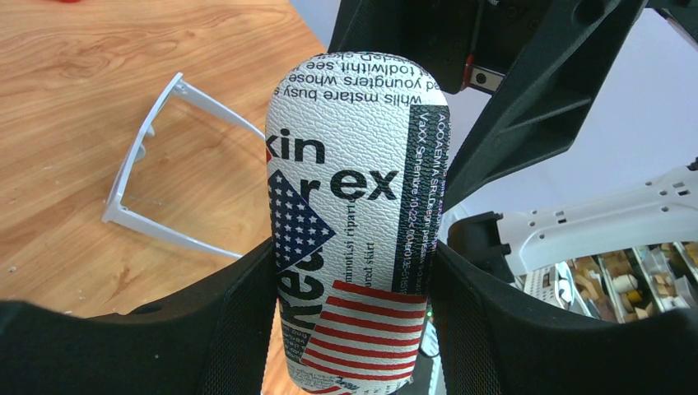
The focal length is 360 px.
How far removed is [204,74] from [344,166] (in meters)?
0.357

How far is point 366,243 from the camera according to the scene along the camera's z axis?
11.7 centimetres

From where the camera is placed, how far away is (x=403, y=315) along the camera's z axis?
0.414 ft

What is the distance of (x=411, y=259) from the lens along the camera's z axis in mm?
121

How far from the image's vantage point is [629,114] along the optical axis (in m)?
0.563

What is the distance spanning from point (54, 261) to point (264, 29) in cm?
41.6

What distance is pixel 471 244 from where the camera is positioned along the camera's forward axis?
16.40 inches

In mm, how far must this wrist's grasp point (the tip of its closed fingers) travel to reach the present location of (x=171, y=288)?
195

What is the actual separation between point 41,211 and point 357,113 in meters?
0.252

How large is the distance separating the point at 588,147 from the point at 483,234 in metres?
0.350

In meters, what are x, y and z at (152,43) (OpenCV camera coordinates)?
(-0.209, -0.162, 0.362)

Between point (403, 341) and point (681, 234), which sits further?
point (681, 234)

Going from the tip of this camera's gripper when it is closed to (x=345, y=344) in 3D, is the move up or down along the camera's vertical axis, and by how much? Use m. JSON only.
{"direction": "down", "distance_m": 0.033}

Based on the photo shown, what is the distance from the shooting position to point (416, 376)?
42.9cm

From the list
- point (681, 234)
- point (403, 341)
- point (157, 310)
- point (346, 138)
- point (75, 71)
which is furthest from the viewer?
point (681, 234)

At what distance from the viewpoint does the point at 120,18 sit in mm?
346

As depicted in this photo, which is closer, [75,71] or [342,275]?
[342,275]

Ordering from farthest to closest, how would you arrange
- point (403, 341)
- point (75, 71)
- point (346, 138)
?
point (75, 71)
point (403, 341)
point (346, 138)

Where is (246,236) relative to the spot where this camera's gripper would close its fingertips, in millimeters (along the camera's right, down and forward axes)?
(-105, 16, 196)

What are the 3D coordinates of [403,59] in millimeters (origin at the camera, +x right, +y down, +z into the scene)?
(14, -41, 103)

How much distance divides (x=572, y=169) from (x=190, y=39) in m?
0.645

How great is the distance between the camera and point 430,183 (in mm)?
112

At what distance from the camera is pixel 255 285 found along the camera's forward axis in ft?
0.354

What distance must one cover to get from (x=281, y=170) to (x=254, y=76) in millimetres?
392

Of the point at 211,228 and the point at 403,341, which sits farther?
the point at 211,228

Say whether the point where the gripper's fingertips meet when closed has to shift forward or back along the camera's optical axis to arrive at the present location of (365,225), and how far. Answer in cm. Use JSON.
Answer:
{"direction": "back", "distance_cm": 3.5}

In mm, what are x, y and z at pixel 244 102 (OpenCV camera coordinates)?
(-132, -118, 423)
